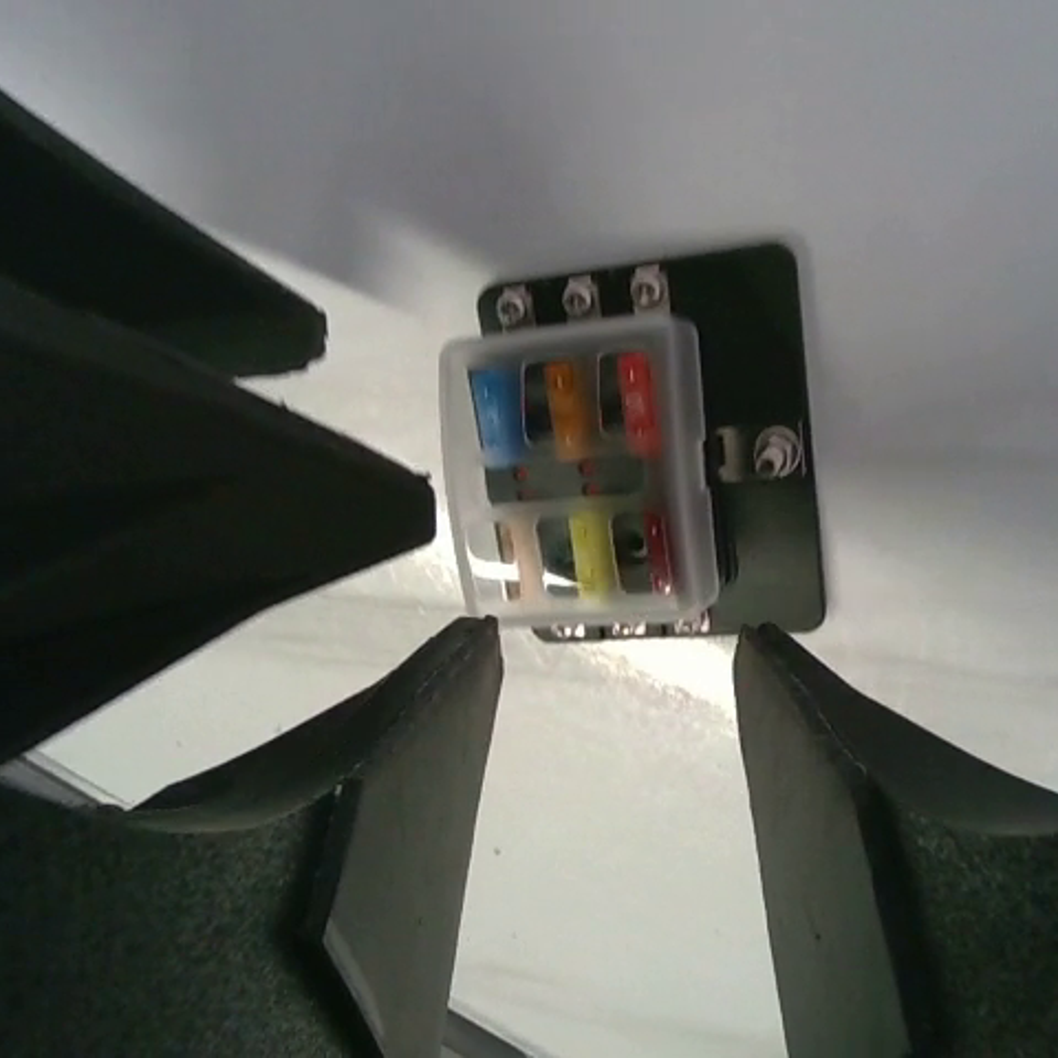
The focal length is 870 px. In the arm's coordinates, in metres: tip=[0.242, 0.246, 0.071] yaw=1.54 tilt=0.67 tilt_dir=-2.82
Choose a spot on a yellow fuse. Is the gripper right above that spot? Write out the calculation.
Yellow fuse: at (589, 527)
Where the gripper would land: (639, 592)
Error right in the picture ≈ -0.009 m
Error up in the picture ≈ 0.013 m
Picture right, in the arm's axes = (cos(yaw), sin(yaw)) = (cos(1.54), sin(1.54)) = (0.031, 1.000)
Picture up, in the arm's axes = (-sin(yaw), cos(yaw)) = (-1.000, 0.031)
Move = error right × picture right + error up × picture up = -0.009 × (0.031, 1.000) + 0.013 × (-1.000, 0.031) = (-0.013, -0.009) m
Goal = tip + move = (0.242, 0.246) + (-0.013, -0.009) = (0.229, 0.237) m
Distance to move = √((-0.013)² + (-0.009)²) = 0.016 m
Lined up (within 0.02 m)? 0.016 < 0.02, so yes
